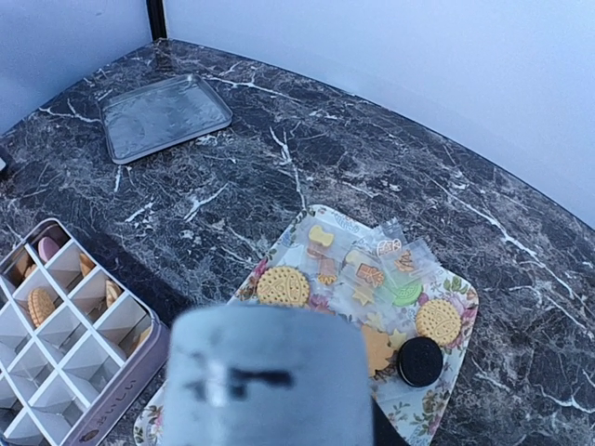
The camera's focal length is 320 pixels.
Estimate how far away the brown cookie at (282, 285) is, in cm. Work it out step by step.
Actual size ≈ 4.6 cm
Opposite edges: (258, 284), (309, 287)
Size in pixels = √((309 - 258)² + (287 - 284)²) = 51 px
Depth = focal length · actual size / size in pixels = 320 · 4.6 / 51 = 28.9 cm
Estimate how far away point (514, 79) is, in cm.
35.8
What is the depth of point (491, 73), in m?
0.38
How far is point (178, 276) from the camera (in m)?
0.30
